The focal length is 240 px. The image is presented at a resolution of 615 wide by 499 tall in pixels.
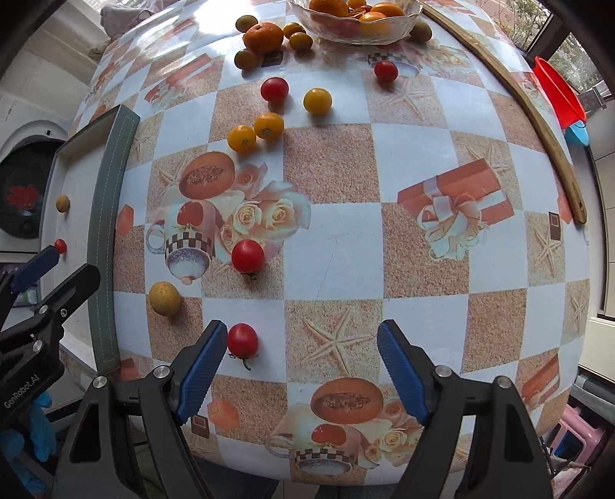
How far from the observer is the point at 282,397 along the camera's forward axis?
15.7 cm

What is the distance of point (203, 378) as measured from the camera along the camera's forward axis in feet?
0.26

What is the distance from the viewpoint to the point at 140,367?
182 mm

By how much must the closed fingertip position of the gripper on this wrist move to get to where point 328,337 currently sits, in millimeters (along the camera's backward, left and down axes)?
(-24, -17, 14)

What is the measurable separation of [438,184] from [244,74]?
197mm

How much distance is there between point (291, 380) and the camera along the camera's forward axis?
156 mm

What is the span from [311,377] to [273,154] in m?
0.17

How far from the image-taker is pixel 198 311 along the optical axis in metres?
0.17

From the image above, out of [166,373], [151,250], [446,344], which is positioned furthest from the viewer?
[151,250]

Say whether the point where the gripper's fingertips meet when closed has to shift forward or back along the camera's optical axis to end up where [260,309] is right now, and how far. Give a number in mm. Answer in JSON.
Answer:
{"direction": "forward", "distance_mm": 32}

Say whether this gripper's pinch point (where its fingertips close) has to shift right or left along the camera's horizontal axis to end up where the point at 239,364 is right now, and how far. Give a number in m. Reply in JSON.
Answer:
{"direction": "left", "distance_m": 0.048}

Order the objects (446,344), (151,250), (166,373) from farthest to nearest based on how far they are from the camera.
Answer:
(151,250) > (446,344) > (166,373)

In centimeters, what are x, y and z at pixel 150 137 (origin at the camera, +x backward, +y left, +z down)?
(-18.4, 15.7, -13.1)

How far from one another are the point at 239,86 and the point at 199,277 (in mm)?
175

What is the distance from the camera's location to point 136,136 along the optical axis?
0.620 feet

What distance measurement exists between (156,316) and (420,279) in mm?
214

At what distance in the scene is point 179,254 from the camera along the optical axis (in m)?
0.17

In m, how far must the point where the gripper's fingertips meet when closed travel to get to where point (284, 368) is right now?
0.05

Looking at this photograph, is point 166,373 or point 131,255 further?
point 131,255

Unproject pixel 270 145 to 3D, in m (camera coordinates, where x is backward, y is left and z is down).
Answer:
(-0.162, 0.024, -0.088)

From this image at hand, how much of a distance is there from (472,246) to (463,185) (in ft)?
0.15

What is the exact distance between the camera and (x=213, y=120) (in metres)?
0.17

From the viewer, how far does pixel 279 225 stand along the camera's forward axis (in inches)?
6.27

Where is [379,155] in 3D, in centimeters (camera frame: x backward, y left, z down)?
(-14.9, -5.5, -7.5)

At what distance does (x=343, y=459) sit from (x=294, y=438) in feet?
0.15

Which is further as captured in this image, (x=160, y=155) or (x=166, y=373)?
(x=160, y=155)
